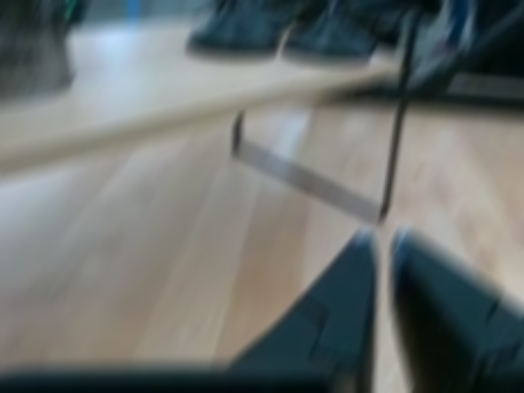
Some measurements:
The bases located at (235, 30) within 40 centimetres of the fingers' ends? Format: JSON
{"value": true}
